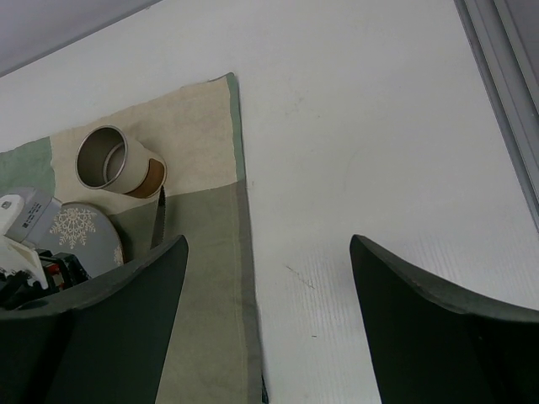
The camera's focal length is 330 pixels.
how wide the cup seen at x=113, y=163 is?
67 millimetres

